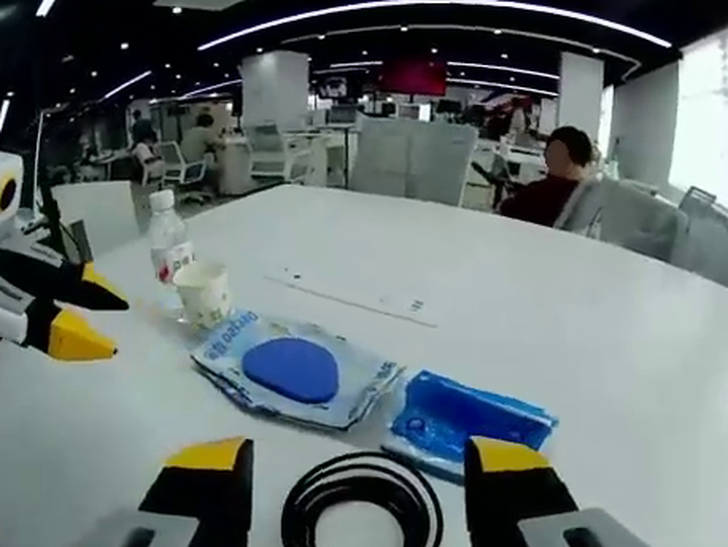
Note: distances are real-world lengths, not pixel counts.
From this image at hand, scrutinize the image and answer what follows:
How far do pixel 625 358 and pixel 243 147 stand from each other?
4.13 metres

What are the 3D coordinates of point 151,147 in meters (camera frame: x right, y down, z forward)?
(-2.895, -1.804, 3.762)

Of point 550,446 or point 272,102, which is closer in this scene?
point 550,446

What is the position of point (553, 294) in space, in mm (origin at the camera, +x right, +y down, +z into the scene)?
(334, 33, 527)

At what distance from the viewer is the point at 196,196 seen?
3854mm

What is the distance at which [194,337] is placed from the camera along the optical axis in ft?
1.31

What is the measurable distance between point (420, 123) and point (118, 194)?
210.3 centimetres

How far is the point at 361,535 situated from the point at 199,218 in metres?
0.90

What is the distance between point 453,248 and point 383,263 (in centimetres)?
17.5

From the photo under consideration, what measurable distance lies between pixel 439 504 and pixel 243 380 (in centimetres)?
22.8

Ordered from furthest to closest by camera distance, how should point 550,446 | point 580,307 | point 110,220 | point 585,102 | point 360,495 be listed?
point 585,102
point 110,220
point 580,307
point 550,446
point 360,495

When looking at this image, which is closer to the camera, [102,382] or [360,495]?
[360,495]

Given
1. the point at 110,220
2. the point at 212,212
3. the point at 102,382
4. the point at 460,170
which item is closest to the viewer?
the point at 102,382

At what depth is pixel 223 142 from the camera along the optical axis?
148.62 inches

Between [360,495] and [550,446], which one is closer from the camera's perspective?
[360,495]

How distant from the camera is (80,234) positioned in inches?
63.34

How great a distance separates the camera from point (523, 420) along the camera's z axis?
238 millimetres

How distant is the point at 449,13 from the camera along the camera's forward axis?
12.441 feet

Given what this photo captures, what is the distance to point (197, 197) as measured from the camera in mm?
3858

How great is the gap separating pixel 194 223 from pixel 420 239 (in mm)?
600

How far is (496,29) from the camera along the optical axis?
12.501ft

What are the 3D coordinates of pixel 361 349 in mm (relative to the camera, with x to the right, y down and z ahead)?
(-2, 87, 382)

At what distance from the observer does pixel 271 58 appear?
4.29 metres
